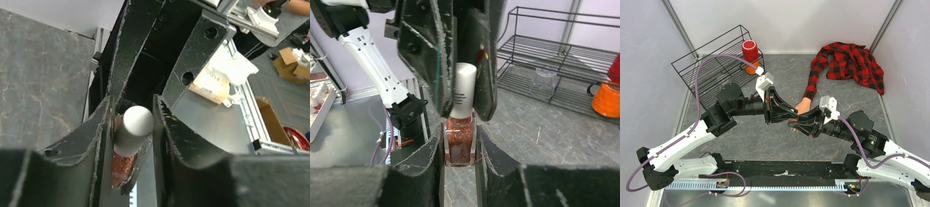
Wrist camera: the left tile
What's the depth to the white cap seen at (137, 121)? 104 mm
